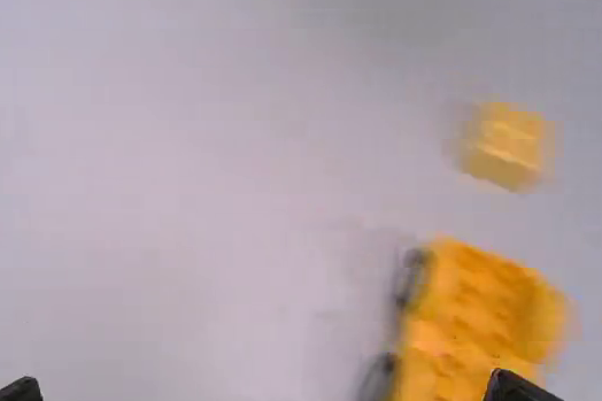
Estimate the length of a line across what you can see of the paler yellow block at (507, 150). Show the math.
Physical size: about 4.2 cm
Edges: (496, 183), (521, 110)
Size in pixels = sqrt((521 - 496)^2 + (183 - 110)^2) = 77 px
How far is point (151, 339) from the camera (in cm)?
19.1
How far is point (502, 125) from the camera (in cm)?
23.0
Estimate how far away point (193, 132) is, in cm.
23.8
